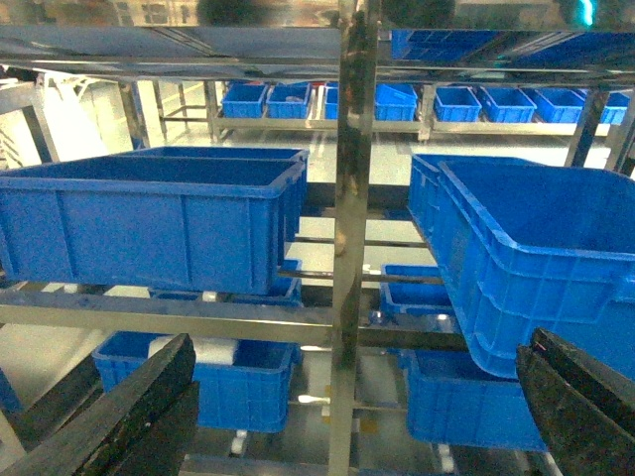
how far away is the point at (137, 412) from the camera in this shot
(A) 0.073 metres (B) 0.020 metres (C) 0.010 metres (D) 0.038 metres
A
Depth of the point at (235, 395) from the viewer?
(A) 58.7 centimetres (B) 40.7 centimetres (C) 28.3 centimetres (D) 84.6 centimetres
D
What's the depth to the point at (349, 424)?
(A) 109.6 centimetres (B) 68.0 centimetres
B
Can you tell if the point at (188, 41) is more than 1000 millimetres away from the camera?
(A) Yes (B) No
B
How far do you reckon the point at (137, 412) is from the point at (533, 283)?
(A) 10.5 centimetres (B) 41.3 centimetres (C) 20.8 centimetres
B
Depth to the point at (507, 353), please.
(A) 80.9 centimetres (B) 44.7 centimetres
B
